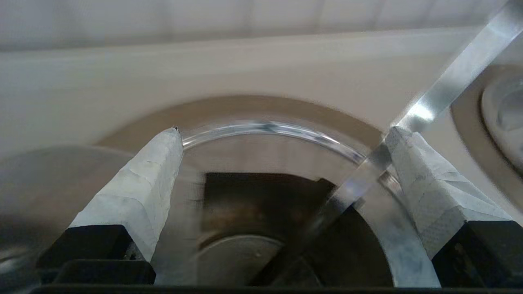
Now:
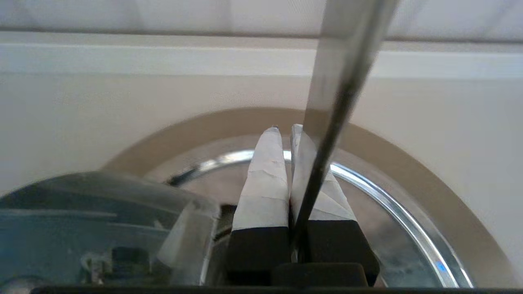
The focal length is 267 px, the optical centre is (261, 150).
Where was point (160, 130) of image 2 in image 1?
[109, 127]
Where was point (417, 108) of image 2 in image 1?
[342, 80]
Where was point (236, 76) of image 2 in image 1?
[179, 75]
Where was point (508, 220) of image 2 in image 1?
[433, 148]
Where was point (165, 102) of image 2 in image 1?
[110, 105]
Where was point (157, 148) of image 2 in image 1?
[109, 143]
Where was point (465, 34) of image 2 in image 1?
[362, 21]
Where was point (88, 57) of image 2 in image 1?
[14, 71]
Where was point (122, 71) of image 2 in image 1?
[57, 83]
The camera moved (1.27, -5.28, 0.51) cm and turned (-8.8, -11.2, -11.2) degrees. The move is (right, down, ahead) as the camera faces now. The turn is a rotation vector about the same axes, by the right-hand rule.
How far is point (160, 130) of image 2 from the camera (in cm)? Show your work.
Same point in image 1: (109, 127)
Lens distortion: small
Without the rotation = (109, 127) rotated by (8.8, 11.2, 11.2) degrees = (179, 66)
Shift in y = 66 − 130 = -64 px
Pixels from centre = 66 − 150 = -84 px
Depth = (focal length × move down − pixels from centre × move ahead) / shift = (267 × (-5.28) − (-84) × 0.51) / (-64) = (-1409.76 − (-42.84)) / (-64) = -1366.92 / (-64) = 21.4 cm
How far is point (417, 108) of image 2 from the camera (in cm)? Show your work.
Same point in image 1: (342, 80)
Lens distortion: small
Without the rotation = (342, 80) rotated by (8.8, 11.2, 11.2) degrees = (428, 51)
Shift in y = 51 − 108 = -57 px
Pixels from centre = 51 − 150 = -99 px
Depth = (focal length × move down − pixels from centre × move ahead) / shift = (267 × (-5.28) − (-99) × 0.51) / (-57) = (-1409.76 − (-50.49)) / (-57) = -1359.27 / (-57) = 23.8 cm
